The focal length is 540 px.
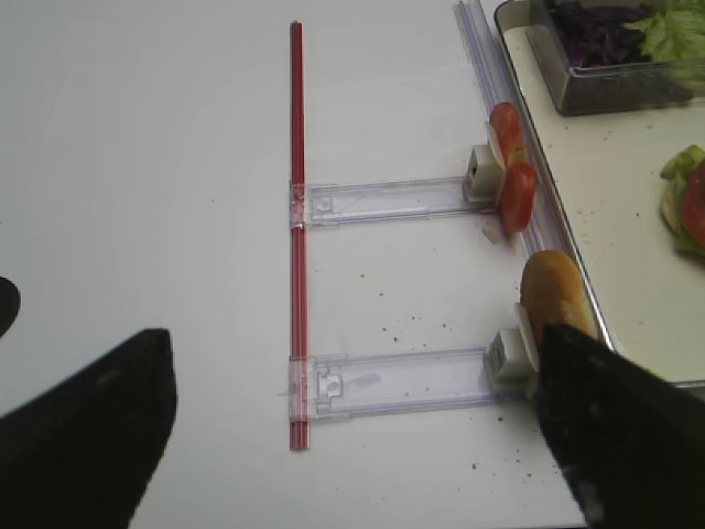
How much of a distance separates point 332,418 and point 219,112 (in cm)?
28.0

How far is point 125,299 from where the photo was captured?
1.220 ft

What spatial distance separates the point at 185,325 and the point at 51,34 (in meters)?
0.369

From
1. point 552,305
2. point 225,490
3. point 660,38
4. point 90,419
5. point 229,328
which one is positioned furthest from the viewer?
point 660,38

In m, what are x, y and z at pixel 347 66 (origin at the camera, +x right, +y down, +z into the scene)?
(-0.006, -0.157, 0.493)

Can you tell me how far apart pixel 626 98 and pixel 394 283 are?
0.245 m

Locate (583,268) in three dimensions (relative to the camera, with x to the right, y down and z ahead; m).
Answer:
(0.154, 0.020, 0.365)

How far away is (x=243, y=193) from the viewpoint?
0.418m

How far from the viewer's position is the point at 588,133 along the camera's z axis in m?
0.434

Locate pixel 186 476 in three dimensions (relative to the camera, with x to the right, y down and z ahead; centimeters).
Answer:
(-9.4, 13.4, 30.7)

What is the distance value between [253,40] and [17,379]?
1.151 ft

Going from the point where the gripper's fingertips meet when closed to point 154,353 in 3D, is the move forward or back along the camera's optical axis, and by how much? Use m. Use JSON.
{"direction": "back", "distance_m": 0.019}

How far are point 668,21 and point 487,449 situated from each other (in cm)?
39.6

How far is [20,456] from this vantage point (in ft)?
0.225

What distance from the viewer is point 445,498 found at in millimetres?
296

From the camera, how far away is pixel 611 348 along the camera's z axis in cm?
33.2

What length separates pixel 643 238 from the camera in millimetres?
378

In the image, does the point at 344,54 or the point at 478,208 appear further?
the point at 344,54

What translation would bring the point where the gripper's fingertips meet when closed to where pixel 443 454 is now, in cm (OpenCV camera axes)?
(5.0, 9.4, 18.7)

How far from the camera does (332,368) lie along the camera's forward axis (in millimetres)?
338

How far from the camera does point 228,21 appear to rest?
1.764ft

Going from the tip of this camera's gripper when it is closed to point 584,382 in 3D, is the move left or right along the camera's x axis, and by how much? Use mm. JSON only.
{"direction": "right", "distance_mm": 38}

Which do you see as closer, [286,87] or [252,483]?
[252,483]

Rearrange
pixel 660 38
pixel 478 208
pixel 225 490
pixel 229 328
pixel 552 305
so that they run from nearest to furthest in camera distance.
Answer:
pixel 552 305 < pixel 225 490 < pixel 229 328 < pixel 478 208 < pixel 660 38

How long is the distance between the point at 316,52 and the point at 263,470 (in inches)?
14.35

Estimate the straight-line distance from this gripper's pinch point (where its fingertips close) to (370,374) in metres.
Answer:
0.221
